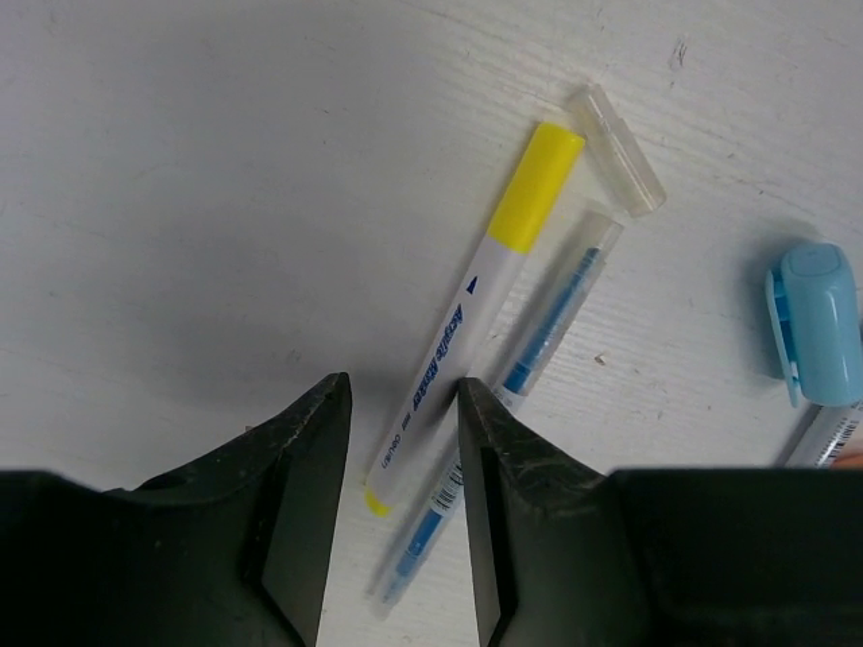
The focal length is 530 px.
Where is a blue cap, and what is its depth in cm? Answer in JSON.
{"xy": [811, 289], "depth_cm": 13.1}
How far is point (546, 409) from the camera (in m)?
0.161
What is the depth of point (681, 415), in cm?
16.4
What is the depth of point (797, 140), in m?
0.132
